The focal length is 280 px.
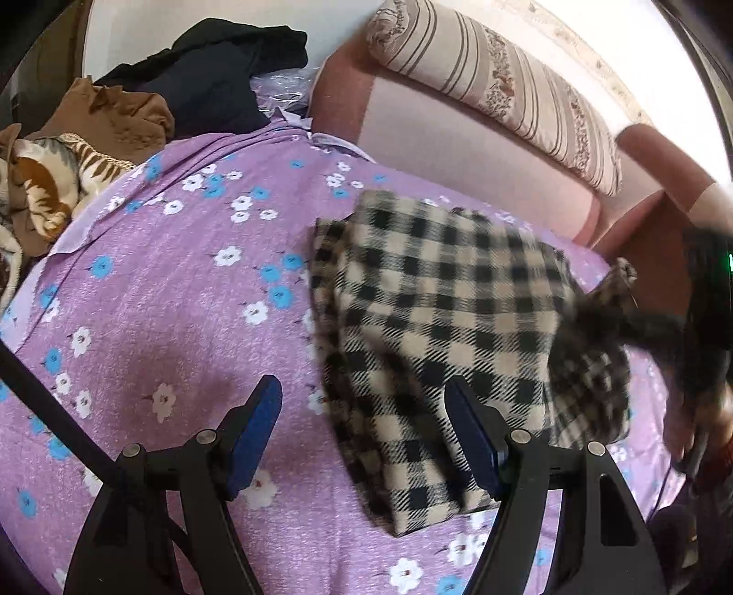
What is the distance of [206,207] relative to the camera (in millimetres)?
248

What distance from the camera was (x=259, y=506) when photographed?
0.124 m

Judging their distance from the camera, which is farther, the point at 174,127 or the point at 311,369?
the point at 174,127

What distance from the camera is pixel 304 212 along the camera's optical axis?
11.72 inches

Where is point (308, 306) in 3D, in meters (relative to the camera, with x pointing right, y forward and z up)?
(-0.045, 0.224, -0.002)

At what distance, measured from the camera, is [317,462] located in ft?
0.505

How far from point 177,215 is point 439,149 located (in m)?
0.456

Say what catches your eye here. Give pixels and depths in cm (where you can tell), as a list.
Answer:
- striped bolster (495,83): 36.4 cm
- pink headboard (458,133): 44.3 cm
- black-and-cream checked garment (440,330)
- purple flowered bedsheet (174,302): 18.1 cm

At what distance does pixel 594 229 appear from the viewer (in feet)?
1.992

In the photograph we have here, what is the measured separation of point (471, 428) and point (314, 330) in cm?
15.0

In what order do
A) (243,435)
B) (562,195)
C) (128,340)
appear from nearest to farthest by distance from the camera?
(243,435), (128,340), (562,195)

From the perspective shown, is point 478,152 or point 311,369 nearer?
point 311,369

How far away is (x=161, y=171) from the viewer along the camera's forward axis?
0.226 meters

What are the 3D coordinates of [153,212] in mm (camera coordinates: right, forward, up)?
(-214, 215, 93)

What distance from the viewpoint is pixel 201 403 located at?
0.490 ft

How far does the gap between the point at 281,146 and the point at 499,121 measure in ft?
1.343

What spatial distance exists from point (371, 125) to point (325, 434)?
0.487 metres

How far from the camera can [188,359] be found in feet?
0.530
